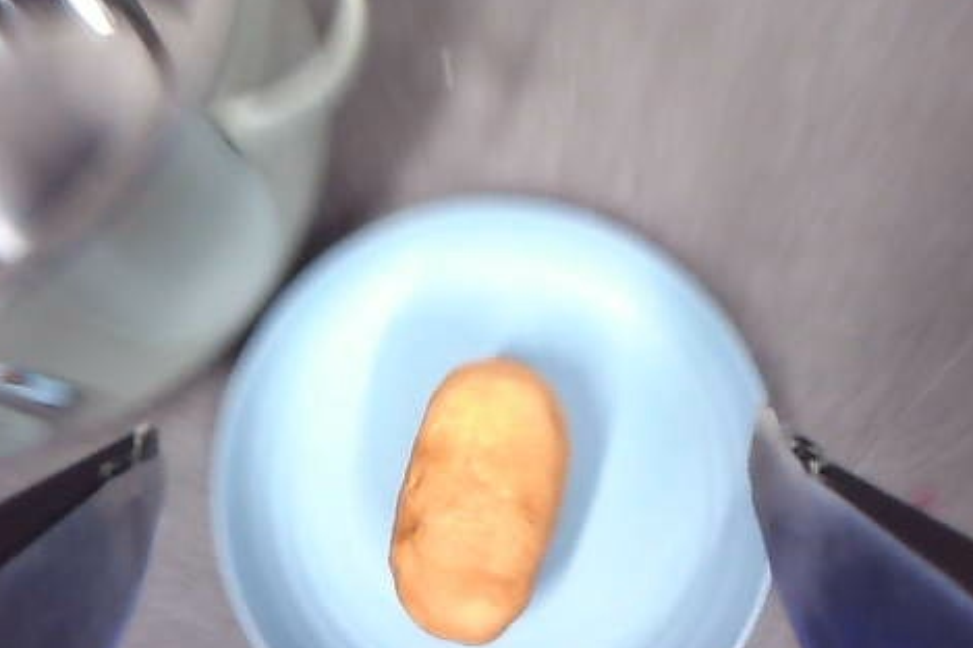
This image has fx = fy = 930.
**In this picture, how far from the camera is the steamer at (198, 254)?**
30.0 cm

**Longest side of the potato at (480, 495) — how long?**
9.3 cm

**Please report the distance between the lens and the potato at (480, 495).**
29.8 cm

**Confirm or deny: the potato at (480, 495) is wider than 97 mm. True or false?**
false

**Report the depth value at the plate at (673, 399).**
35.5 cm

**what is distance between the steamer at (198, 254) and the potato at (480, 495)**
11.9 cm

